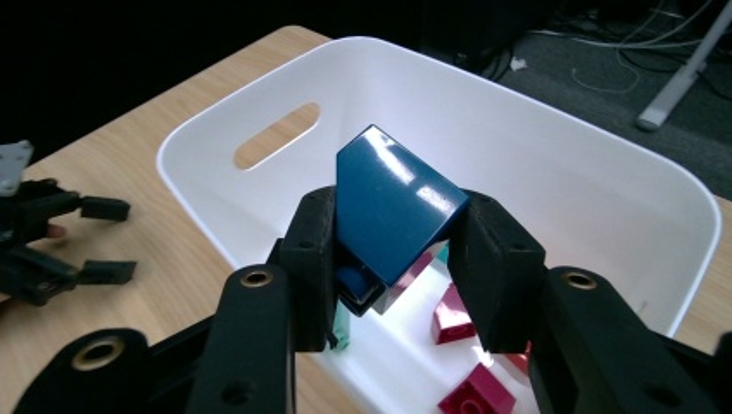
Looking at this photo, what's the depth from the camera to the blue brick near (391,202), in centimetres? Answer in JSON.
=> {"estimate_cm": 9.4}
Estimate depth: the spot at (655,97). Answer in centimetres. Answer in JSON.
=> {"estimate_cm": 140.9}
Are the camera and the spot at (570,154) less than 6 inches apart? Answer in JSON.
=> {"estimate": false}
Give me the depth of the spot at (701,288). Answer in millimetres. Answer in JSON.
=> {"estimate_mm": 290}
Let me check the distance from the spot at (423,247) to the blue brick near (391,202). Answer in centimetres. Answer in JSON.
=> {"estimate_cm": 1.4}
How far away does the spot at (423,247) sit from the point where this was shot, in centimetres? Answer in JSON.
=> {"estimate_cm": 8.9}
